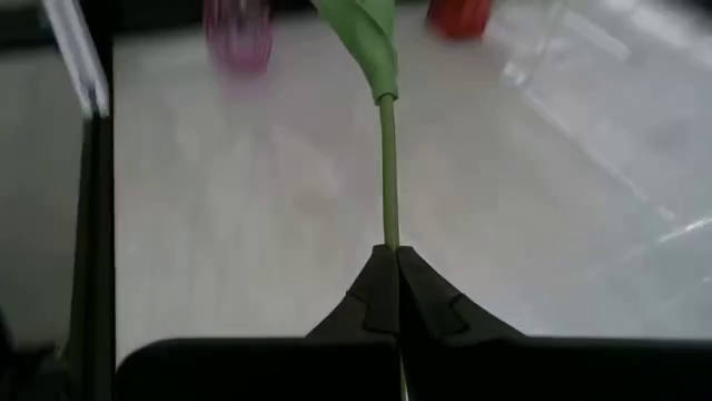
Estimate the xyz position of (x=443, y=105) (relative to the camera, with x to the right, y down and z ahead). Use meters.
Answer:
(0.074, -0.088, 0.326)

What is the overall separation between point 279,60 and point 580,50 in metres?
0.336

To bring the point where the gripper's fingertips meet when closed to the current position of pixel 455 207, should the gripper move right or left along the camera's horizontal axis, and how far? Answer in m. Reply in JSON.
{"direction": "right", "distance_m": 0.055}

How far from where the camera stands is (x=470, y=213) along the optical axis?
0.819ft

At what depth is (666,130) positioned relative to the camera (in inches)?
12.67

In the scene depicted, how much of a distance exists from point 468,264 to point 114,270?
0.697 feet

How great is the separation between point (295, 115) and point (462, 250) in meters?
0.176

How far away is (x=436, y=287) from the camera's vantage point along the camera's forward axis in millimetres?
77

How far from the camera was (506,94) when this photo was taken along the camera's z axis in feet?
1.127

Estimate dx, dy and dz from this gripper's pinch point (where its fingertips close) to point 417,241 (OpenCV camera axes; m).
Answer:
(0.026, 0.006, 0.123)

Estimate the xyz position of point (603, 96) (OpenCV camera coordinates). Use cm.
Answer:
(23.9, -10.5, 35.1)

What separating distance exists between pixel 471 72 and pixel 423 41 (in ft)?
0.237

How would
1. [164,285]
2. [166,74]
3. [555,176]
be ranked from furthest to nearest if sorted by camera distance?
[166,74]
[555,176]
[164,285]

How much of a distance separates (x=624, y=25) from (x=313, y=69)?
40.8cm

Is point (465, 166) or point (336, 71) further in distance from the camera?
point (336, 71)

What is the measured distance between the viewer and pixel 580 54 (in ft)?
1.313

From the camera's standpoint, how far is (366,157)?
10.94 inches

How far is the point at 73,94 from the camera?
0.304m

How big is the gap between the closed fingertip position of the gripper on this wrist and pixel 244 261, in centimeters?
13.5

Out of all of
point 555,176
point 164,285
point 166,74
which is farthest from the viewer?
point 166,74

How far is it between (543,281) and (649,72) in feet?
1.043

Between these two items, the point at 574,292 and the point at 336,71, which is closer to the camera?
the point at 574,292

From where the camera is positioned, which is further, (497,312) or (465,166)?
(465,166)

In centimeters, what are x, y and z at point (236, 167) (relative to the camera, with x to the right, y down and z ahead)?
(-9.2, -2.6, 26.3)

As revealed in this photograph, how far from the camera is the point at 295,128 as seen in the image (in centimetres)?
29.3

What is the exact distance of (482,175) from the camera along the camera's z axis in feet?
0.898

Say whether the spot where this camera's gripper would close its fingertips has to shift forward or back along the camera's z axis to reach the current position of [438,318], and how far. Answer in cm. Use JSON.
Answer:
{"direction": "back", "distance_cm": 4.4}
